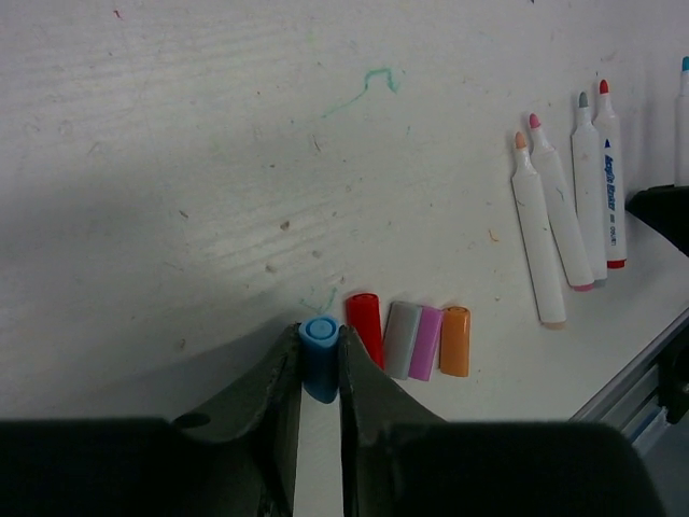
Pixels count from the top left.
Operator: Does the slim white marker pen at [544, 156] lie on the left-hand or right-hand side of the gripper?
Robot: right
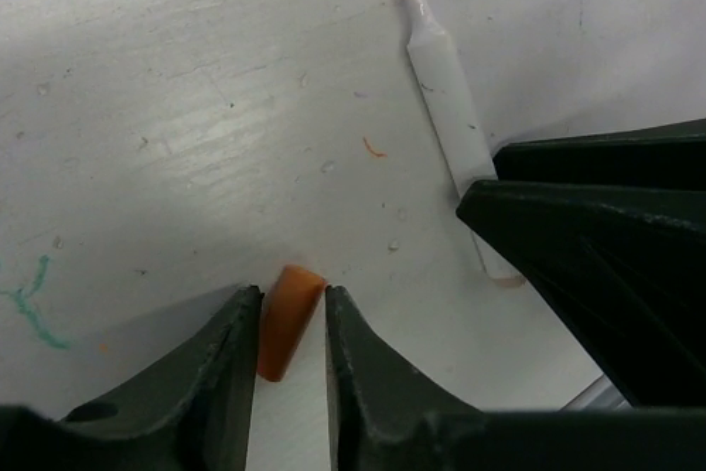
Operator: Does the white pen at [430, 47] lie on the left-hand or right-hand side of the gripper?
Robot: right
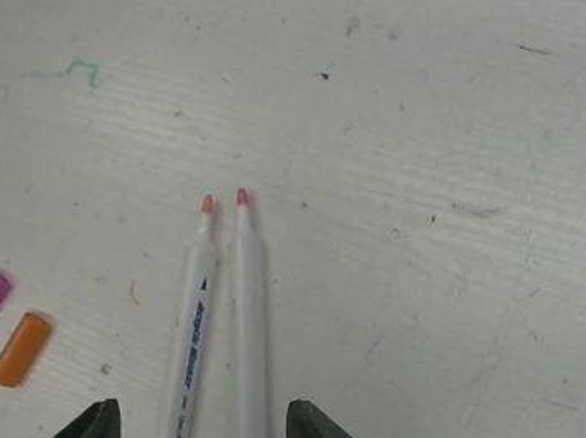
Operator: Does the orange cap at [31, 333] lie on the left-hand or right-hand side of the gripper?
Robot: left
